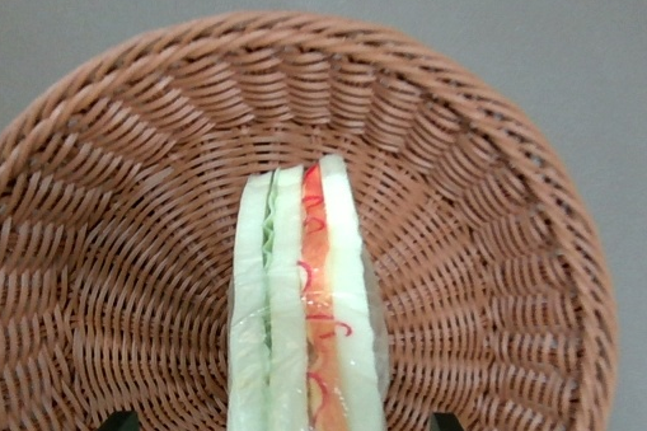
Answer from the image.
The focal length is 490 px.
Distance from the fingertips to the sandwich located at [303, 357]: 24 millimeters.
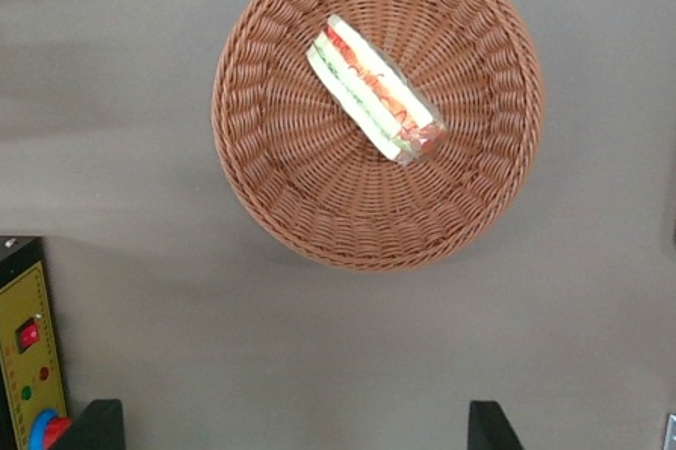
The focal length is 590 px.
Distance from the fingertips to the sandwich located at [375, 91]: 344 millimeters.
